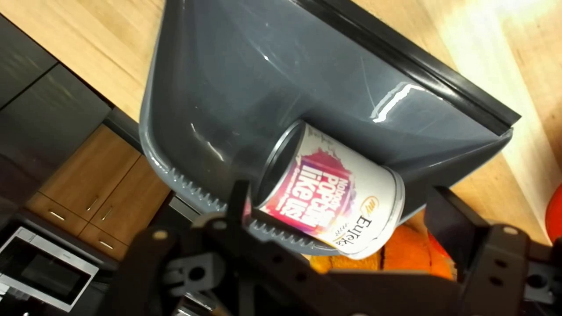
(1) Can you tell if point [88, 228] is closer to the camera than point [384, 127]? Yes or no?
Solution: No
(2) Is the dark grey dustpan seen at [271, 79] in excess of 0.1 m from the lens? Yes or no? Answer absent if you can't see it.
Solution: Yes
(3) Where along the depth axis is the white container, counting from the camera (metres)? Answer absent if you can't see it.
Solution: 0.222 m
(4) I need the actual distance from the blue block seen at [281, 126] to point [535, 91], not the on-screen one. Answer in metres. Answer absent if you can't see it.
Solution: absent
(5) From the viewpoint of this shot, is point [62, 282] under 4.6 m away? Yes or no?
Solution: Yes
